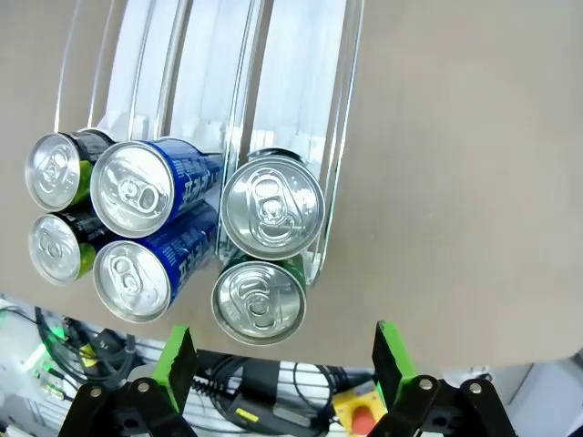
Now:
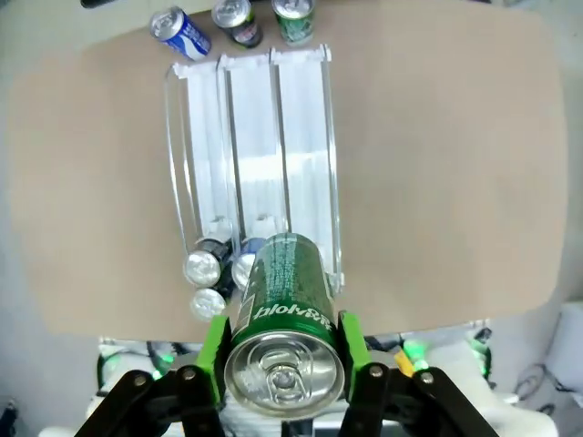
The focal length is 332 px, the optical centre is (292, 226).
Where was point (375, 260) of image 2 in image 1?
[383, 244]
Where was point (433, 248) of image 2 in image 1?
[474, 244]
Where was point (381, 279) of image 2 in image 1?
[384, 280]
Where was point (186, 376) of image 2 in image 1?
on the gripper
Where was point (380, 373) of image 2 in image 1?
on the gripper
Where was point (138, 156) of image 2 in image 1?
[57, 16]
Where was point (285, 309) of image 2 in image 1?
moved
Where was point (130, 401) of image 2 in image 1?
on the gripper
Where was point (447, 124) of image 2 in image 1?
[523, 62]
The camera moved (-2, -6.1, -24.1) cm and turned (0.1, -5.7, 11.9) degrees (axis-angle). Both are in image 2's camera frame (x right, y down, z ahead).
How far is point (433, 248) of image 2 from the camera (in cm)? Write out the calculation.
Same point in image 1: (474, 244)
Lens distortion: too large to triangulate
Depth ≈ 53.4 cm
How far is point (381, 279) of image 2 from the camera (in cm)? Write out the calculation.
Same point in image 1: (384, 280)
Lens distortion: small
Without the rotation = (384, 280) rotated by (-0.1, 5.7, -11.9) degrees = (430, 258)
Parallax in x = 430 − 381 = 49 px
Pixels from centre = 430 − 292 = 138 px
Depth = (focal length × move right − pixels from centre × move ahead) ÷ parallax = (332 × (-2) − 138 × (-24.1)) ÷ 49 = (-664 − (-3325.8)) ÷ 49 = 2661.8 ÷ 49 = 54.3 cm
